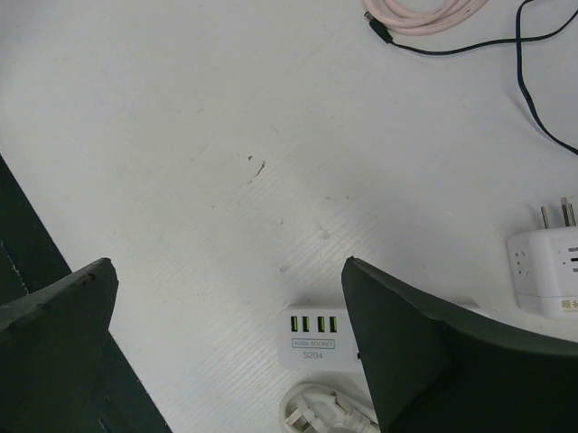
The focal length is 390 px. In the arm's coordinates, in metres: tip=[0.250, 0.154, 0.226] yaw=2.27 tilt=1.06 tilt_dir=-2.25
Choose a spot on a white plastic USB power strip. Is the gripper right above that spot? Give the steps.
White plastic USB power strip: pixel (313, 329)
Where the gripper would land: (312, 272)
Offset right in the picture ≈ 0.003 m
Offset up in the picture ≈ -0.047 m
Picture right, in the arm's axes = (cos(yaw), sin(yaw)) = (cos(2.27), sin(2.27)) = (-0.644, 0.765)
Picture up, in the arm's axes = (-sin(yaw), cos(yaw)) = (-0.765, -0.644)
Move = offset right · picture right + offset up · picture up = 0.003 · (-0.644, 0.765) + (-0.047) · (-0.765, -0.644) = (0.034, 0.033) m
Goal = tip + move = (0.250, 0.154) + (0.034, 0.033) = (0.284, 0.187) m
Distance to move = √(0.034² + 0.033²) = 0.047 m
Lined up (within 0.02 m)? 0.047 ≥ 0.02, so no
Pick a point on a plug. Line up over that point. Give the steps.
Plug: pixel (564, 256)
Where the gripper would land: (312, 272)
Offset right in the picture ≈ 0.164 m
Offset up in the picture ≈ 0.007 m
Picture right, in the arm's axes = (cos(yaw), sin(yaw)) = (cos(2.27), sin(2.27)) = (-0.644, 0.765)
Picture up, in the arm's axes = (-sin(yaw), cos(yaw)) = (-0.765, -0.644)
Move = offset right · picture right + offset up · picture up = 0.164 · (-0.644, 0.765) + 0.007 · (-0.765, -0.644) = (-0.111, 0.121) m
Goal = tip + move = (0.250, 0.154) + (-0.111, 0.121) = (0.139, 0.275) m
Distance to move = √((-0.111)² + 0.121²) = 0.164 m
Lined up before the move (within 0.02 m)? 0.164 ≥ 0.02, so no
